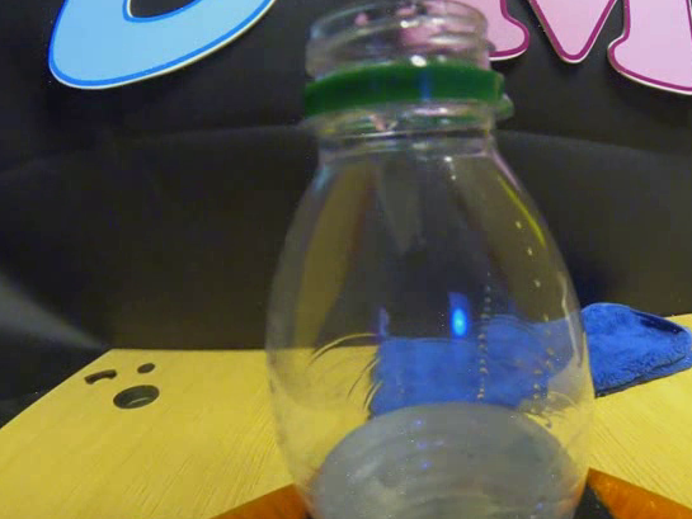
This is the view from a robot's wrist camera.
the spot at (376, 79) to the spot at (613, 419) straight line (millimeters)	386
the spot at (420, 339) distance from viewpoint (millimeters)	78
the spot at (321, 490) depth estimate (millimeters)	89
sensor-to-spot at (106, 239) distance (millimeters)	464
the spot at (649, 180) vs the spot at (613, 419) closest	spot at (613, 419)
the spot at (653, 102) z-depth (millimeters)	342
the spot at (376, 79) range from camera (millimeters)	76
